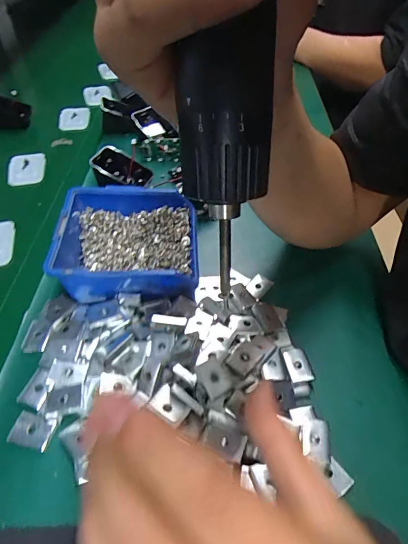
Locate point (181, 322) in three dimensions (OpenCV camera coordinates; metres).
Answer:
(-0.018, 0.041, 0.297)

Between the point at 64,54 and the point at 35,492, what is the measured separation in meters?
1.077

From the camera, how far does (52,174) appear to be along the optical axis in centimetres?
54.7

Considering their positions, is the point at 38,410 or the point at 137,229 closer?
the point at 38,410

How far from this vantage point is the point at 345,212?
1.068 ft

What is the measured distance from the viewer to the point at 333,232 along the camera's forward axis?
0.337m

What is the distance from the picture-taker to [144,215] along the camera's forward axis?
0.362 m

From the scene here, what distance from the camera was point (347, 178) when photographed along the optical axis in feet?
1.016

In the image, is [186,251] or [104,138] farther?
[104,138]

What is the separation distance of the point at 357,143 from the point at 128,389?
26.1cm

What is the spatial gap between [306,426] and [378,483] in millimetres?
62

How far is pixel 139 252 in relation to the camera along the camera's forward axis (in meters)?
0.342

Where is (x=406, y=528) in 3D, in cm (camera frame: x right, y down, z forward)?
(13.1, 16.7, 23.7)

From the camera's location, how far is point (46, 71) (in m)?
1.108

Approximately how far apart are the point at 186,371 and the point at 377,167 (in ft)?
0.714

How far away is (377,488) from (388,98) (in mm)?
280

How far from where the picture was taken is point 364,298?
34.6 cm

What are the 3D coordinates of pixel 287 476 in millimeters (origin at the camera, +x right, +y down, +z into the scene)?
(32, 79, 141)

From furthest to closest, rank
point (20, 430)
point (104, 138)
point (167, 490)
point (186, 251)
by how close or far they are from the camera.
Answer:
point (104, 138), point (186, 251), point (20, 430), point (167, 490)

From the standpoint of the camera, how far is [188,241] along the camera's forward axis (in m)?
0.343

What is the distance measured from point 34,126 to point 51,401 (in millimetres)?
463

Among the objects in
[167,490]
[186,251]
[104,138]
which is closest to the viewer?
[167,490]

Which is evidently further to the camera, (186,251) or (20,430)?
(186,251)
